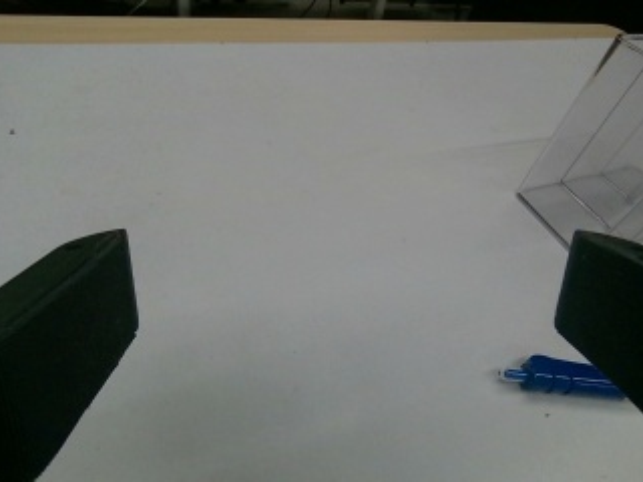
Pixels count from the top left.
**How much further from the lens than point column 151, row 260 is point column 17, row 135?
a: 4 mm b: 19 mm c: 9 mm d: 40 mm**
d

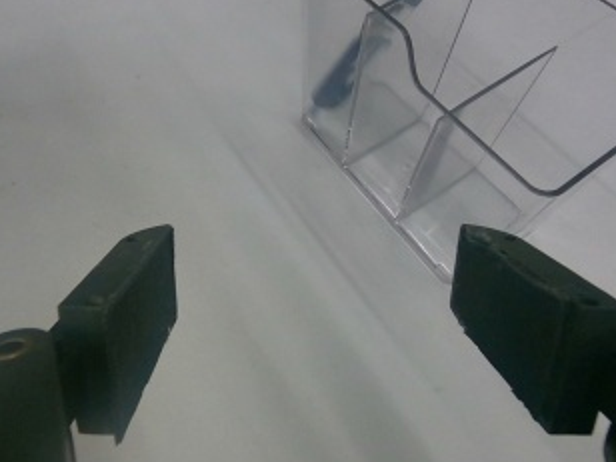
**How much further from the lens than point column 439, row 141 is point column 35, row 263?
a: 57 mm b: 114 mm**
a

